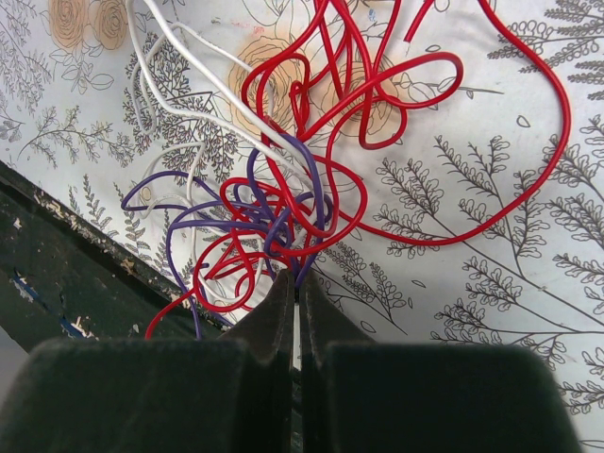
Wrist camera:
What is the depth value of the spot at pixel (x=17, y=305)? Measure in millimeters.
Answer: 298 millimeters
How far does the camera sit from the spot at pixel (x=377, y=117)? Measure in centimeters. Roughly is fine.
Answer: 13 centimeters
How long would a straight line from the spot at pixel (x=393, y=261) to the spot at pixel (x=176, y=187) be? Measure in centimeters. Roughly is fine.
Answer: 11 centimeters
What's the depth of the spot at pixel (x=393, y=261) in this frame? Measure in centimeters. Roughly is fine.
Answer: 13 centimeters
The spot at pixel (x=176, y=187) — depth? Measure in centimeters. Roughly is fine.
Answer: 18 centimeters
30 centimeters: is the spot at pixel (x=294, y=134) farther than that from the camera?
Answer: No
